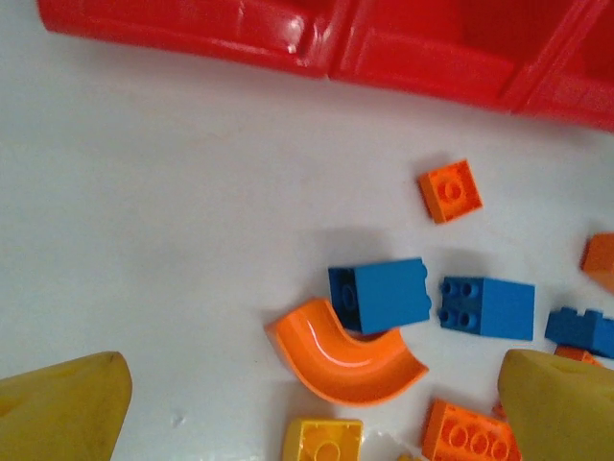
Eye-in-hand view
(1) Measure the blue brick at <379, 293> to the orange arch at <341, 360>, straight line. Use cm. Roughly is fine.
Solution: about 4 centimeters
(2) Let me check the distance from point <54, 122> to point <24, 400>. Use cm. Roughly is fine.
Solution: about 14 centimeters
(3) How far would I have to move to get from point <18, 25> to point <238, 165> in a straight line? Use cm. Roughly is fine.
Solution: about 11 centimeters
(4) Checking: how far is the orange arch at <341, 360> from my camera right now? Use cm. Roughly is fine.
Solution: about 19 centimeters
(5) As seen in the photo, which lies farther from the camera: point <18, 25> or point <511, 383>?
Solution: point <18, 25>
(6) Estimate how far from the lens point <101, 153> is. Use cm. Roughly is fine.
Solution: about 17 centimeters
